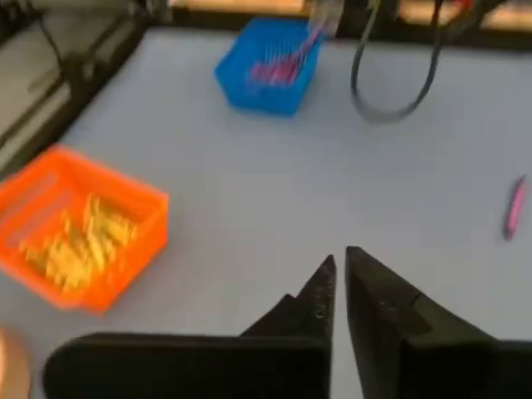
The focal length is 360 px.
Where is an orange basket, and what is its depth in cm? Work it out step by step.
Location: (13, 217)
Opposite edges: (4, 182), (140, 269)
Apparent size = √((140 - 4)² + (269 - 182)²) = 161 px
True size ≈ 15.2 cm
Depth = focal length · true size / apparent size = 360 · 15.2 / 161 = 34.0 cm
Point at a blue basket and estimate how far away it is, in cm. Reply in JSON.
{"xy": [269, 39], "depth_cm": 55.0}
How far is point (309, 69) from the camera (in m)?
0.50
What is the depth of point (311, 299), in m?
0.07
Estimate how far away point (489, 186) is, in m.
0.40
